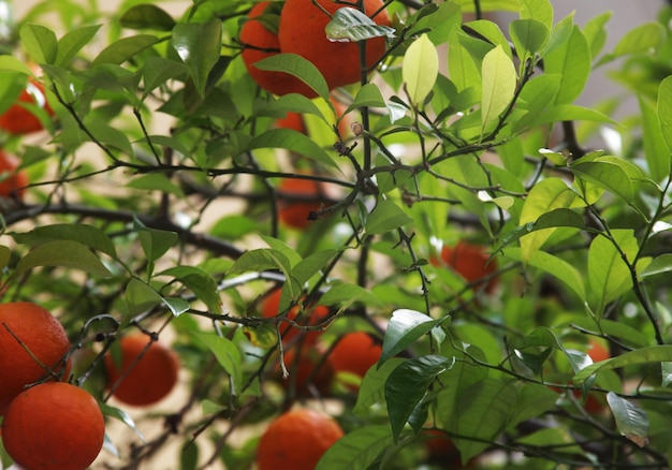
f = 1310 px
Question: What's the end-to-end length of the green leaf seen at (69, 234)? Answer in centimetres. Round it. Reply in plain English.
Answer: The maximum extent of the green leaf seen at (69, 234) is roughly 7 cm.

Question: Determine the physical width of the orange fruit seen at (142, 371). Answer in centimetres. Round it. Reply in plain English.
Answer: A grasp on the orange fruit seen at (142, 371) requires a jaw opening of about 7 cm.

